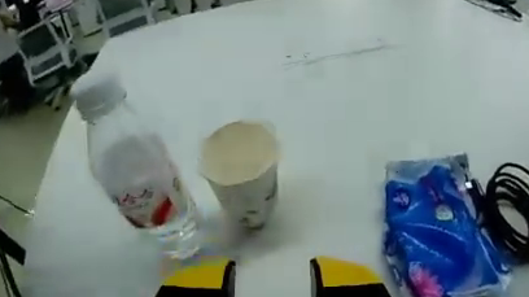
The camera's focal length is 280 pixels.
Suppose the paper cup at (239, 160) stays put and the blue packet at (440, 252) is blown away from it. Would the blue packet at (440, 252) drift to the right in the photo?
[A] no [B] yes
=> [B] yes
Using column numbers that increase to the right, is the column of the blue packet at (440, 252) the bigger number compared with the paper cup at (239, 160)?
[A] no [B] yes
=> [B] yes
